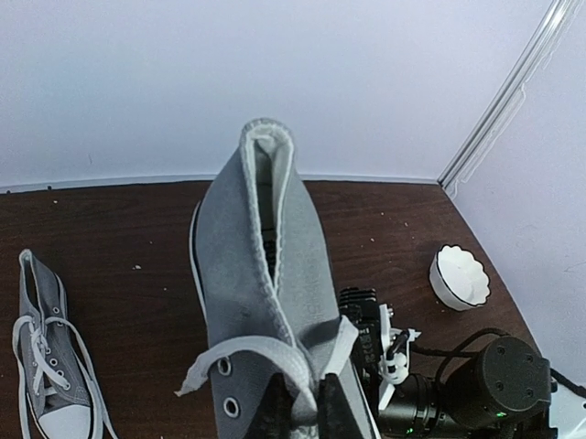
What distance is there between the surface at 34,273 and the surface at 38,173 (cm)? Approx. 26.5 centimetres
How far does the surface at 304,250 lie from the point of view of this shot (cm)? Approx. 12.0 centimetres
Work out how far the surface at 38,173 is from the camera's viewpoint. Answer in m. Approx. 0.424 metres
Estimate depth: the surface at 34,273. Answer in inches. Approx. 11.0 inches
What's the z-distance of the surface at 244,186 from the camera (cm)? Approx. 10.3 centimetres
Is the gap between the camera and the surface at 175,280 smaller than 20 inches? Yes
